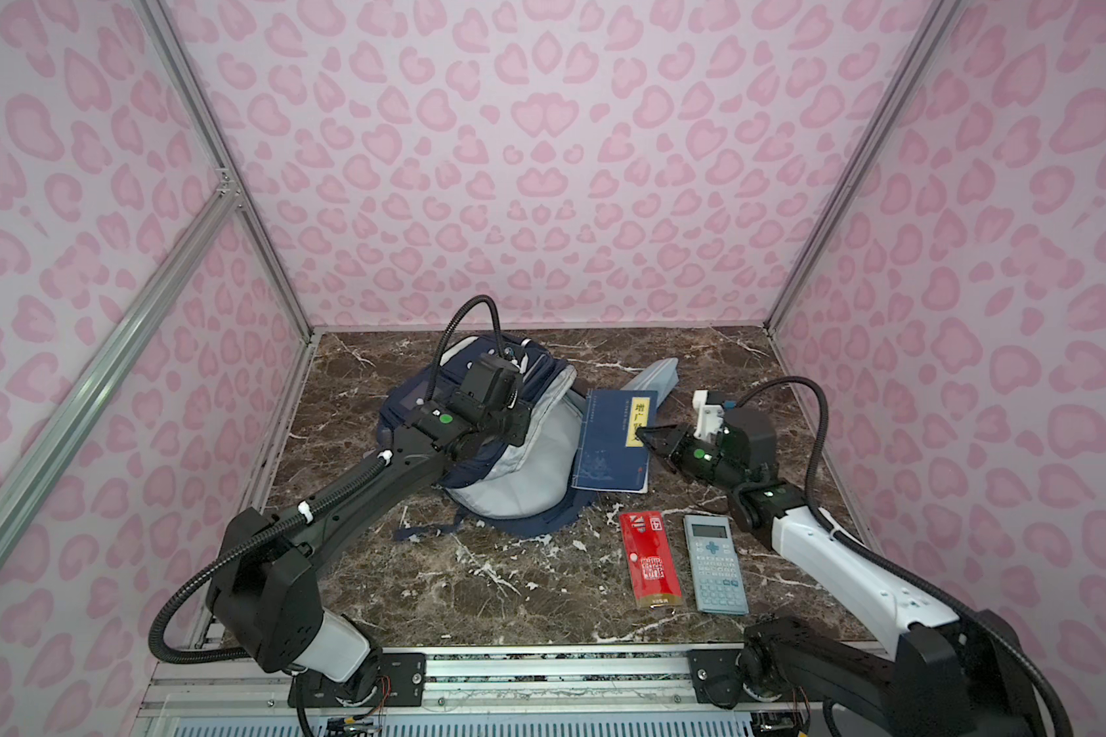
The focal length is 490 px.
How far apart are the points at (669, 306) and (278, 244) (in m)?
0.926
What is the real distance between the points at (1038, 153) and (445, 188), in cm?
90.1
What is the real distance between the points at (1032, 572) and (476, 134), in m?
1.079
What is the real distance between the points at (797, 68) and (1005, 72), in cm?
26.9
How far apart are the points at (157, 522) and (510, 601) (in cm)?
58.0
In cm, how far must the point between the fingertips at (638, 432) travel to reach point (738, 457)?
19.8
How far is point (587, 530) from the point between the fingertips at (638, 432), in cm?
21.4
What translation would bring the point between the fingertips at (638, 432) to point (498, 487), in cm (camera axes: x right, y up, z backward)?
-24.1, -11.7, -9.2
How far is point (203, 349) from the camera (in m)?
0.894
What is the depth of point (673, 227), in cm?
106.3
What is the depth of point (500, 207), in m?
1.024
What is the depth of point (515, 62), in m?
0.826
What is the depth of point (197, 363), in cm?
87.8
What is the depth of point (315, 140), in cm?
91.7
